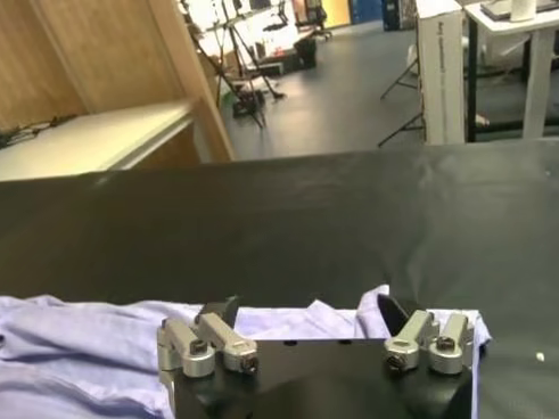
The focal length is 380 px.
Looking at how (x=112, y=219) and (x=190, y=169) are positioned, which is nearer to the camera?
(x=112, y=219)

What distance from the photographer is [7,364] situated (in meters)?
0.379

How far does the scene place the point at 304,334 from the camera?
33.7 centimetres

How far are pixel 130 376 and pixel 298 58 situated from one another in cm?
527.5

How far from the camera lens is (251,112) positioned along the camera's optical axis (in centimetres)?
370.0

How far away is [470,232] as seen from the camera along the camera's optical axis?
409 millimetres

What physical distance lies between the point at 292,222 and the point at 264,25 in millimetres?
5401

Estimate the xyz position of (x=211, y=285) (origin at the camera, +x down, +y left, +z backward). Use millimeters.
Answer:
(90, 81, -451)

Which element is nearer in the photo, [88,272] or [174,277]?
[174,277]

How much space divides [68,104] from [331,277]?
1830mm

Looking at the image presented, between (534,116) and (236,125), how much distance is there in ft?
9.126

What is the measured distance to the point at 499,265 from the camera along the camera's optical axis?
0.359 meters

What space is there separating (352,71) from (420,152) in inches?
161.35

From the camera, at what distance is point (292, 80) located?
15.426ft

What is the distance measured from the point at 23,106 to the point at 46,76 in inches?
10.47

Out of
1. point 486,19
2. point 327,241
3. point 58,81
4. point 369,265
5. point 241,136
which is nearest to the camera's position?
point 369,265

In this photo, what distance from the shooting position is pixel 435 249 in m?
0.401

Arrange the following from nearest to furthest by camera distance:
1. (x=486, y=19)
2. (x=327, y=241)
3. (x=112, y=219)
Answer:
(x=327, y=241), (x=112, y=219), (x=486, y=19)

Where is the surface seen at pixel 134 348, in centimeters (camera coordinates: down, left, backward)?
(13.1, 13.6, -35.7)

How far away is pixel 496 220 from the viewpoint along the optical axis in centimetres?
41.5

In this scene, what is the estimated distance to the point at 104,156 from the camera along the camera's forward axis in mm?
1025

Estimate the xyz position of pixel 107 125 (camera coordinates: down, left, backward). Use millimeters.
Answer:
(-293, 602, -1340)

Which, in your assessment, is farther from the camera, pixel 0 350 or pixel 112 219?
pixel 112 219
